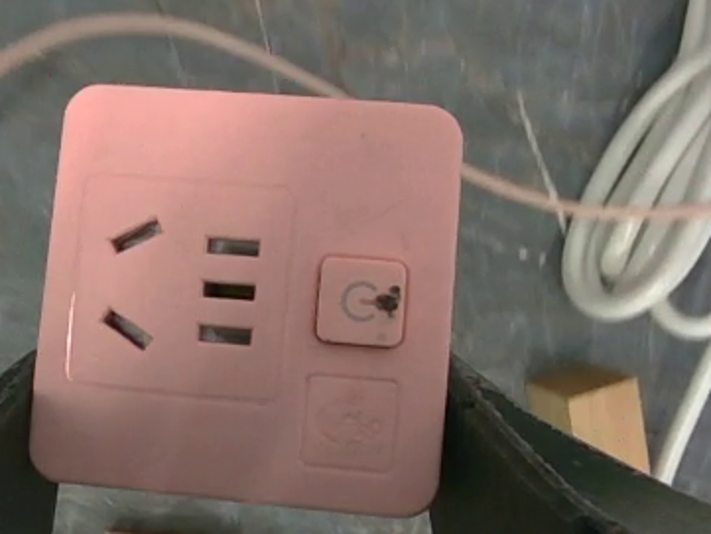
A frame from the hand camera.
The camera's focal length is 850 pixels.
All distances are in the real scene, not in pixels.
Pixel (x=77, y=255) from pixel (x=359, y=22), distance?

Best guess: 15.6 centimetres.

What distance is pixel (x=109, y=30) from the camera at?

That's 22.6 centimetres.

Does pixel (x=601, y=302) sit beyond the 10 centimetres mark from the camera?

yes

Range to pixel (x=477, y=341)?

I'd say 27.7 centimetres.

